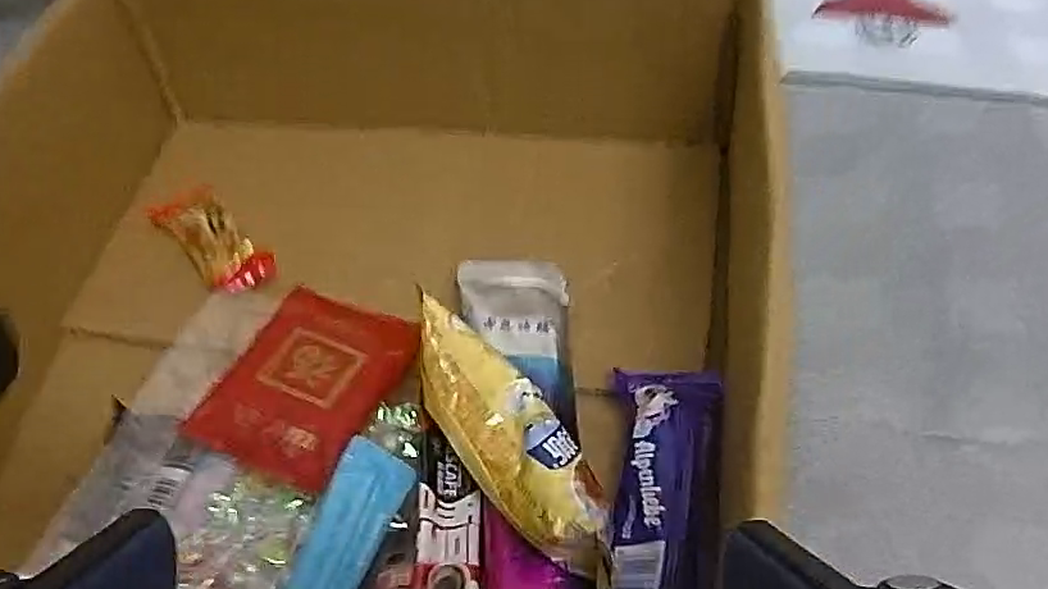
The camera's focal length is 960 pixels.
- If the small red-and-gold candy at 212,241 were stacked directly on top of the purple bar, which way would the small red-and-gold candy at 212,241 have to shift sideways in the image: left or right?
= right
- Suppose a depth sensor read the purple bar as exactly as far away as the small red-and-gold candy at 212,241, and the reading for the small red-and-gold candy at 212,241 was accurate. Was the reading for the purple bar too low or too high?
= too high
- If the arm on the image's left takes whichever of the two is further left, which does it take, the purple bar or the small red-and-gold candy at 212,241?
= the small red-and-gold candy
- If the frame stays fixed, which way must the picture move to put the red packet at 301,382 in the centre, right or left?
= right
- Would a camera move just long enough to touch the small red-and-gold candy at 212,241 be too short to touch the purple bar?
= no
